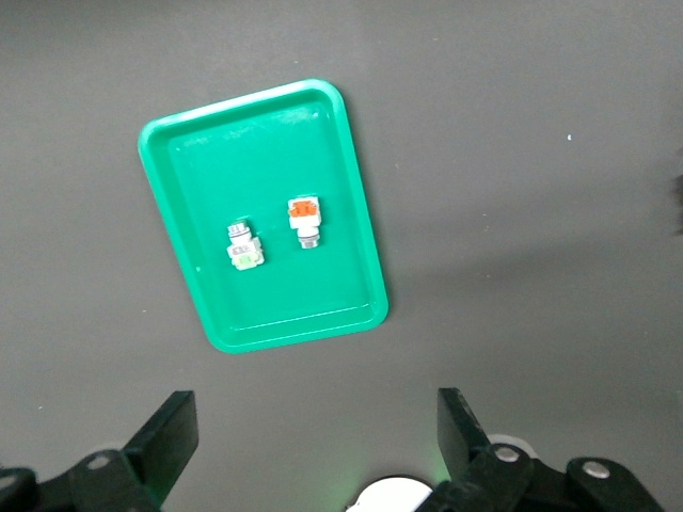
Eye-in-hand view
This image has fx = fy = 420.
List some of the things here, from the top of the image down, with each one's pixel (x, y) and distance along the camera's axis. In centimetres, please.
1. green plastic tray: [210, 168]; 54.3 cm
2. white connector with orange: [304, 212]; 52.5 cm

